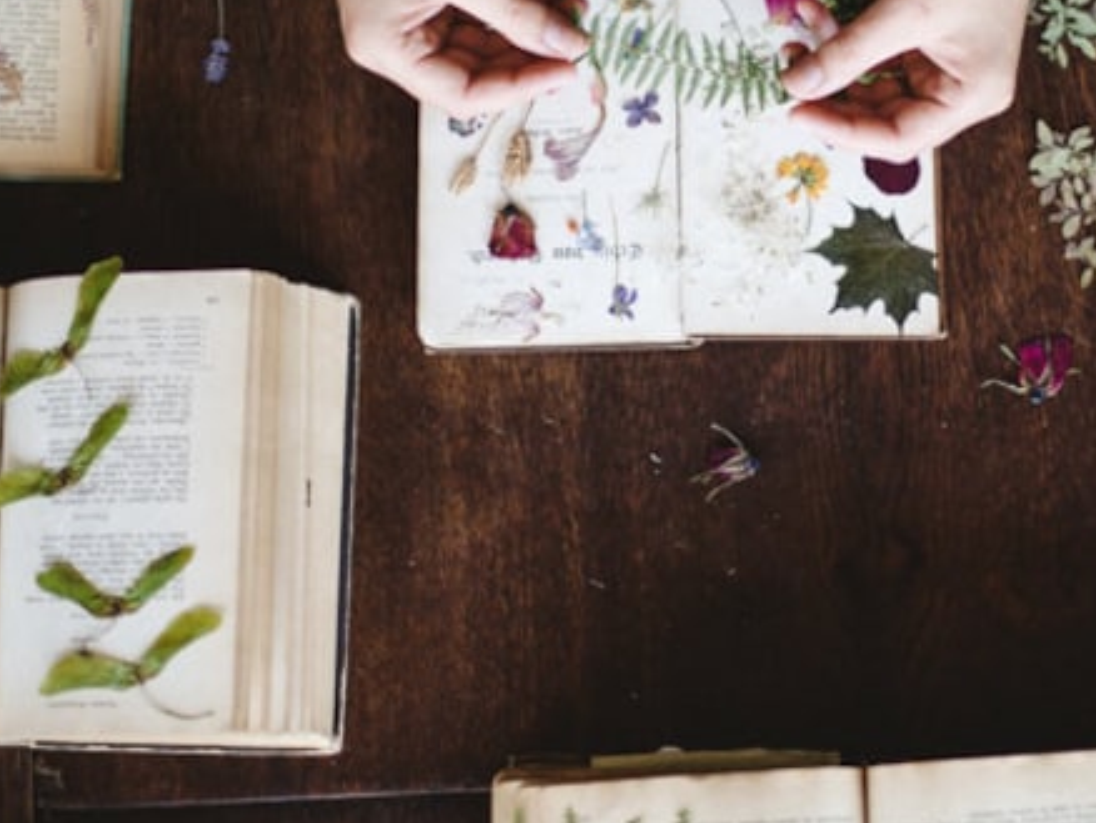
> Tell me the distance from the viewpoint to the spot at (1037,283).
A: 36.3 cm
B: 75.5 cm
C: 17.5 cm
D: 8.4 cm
B: 75.5 cm
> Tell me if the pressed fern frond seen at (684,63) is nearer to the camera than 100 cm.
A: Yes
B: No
A: Yes
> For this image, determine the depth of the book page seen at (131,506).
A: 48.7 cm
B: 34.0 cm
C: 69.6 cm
C: 69.6 cm
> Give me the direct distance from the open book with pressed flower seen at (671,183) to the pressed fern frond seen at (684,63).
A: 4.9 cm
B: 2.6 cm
A: 4.9 cm
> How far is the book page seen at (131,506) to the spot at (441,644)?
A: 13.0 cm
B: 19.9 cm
A: 13.0 cm
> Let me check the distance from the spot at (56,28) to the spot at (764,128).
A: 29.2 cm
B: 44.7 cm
A: 29.2 cm
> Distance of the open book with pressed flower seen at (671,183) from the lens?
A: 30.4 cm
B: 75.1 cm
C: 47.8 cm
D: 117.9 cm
B: 75.1 cm
